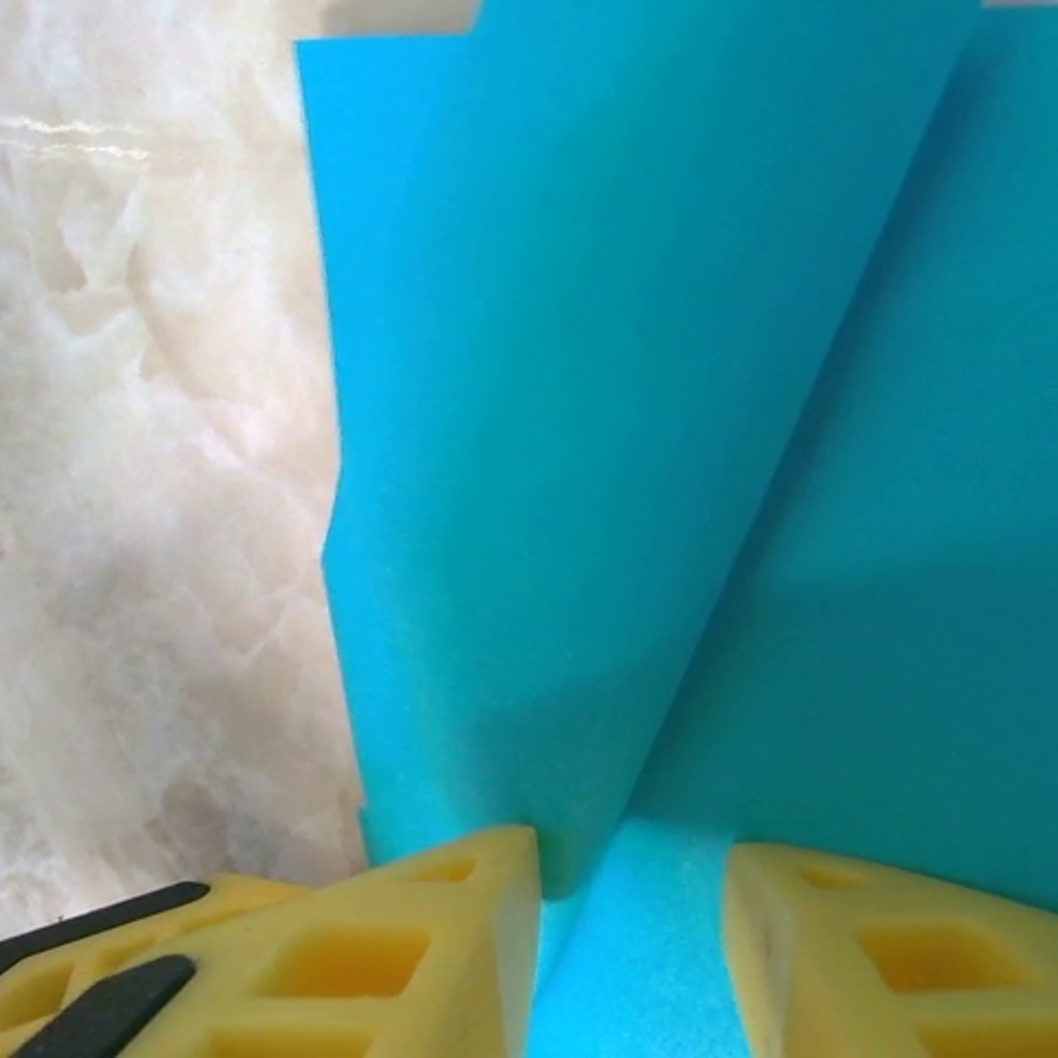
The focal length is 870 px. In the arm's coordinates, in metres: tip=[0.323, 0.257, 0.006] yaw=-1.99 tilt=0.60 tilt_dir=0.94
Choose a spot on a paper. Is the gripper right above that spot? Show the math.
Paper: pixel (1041, 441)
Spot straight below the gripper: (653, 863)
Offset right in the picture ≈ 0.032 m
Offset up in the picture ≈ 0.050 m
Picture right, in the arm's axes = (cos(yaw), sin(yaw)) = (cos(-1.99), sin(-1.99)) = (-0.407, -0.913)
Picture up, in the arm's axes = (-sin(yaw), cos(yaw)) = (0.913, -0.407)
Move = offset right × picture right + offset up × picture up = 0.032 × (-0.407, -0.913) + 0.050 × (0.913, -0.407) = (0.033, -0.050) m
Target = tip + move = (0.323, 0.257) + (0.033, -0.050) = (0.356, 0.207) m
Length of the move = √(0.033² + (-0.050)²) = 0.060 m
Lined up (within 0.02 m)? 0.060 ≥ 0.02, so no
